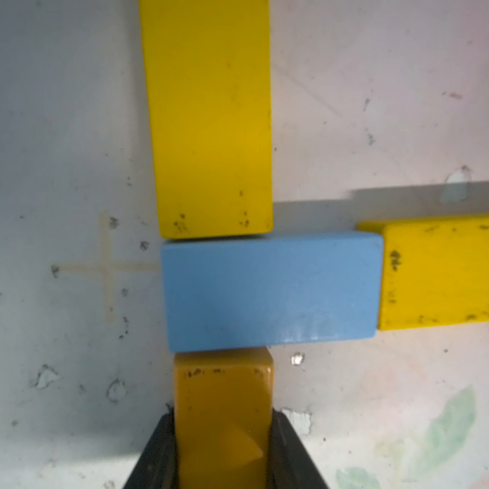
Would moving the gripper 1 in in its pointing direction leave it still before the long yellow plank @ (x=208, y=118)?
No
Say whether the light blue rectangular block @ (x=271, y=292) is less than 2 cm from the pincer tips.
No
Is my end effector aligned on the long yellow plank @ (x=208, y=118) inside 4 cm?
No
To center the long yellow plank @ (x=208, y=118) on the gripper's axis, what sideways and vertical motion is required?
0.1 in left, 3.4 in up
